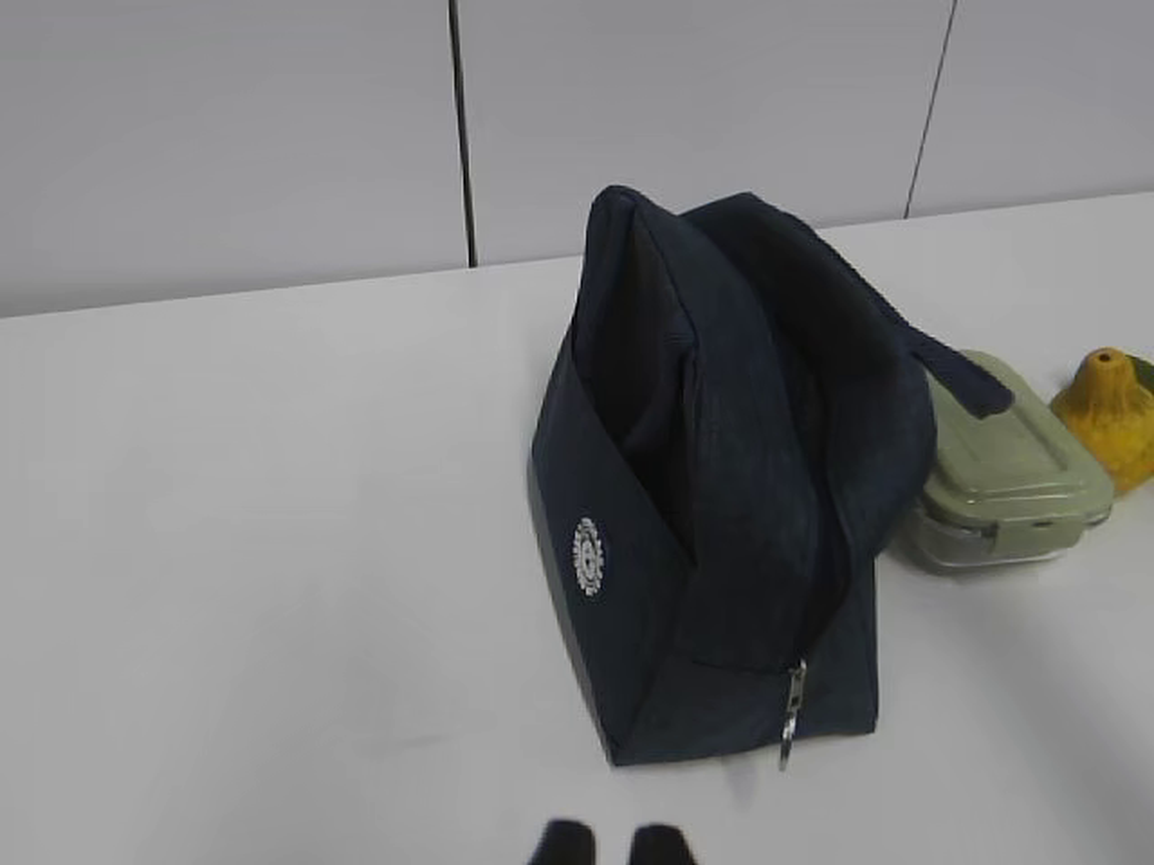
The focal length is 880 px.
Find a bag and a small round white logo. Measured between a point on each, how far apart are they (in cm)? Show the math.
Bag: pixel (734, 437), depth ≈ 29.6 cm
Small round white logo: pixel (586, 541), depth ≈ 40.2 cm
Difference in the image plane ≈ 7.1 cm
Depth difference = 40.2 − 29.6 = 10.6 cm
Distance = √(difference in the image plane² + depth difference²) = √(7.1² + 10.6²) = 12.8 cm
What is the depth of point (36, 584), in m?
0.45
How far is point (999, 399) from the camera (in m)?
0.35
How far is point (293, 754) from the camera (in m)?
0.39
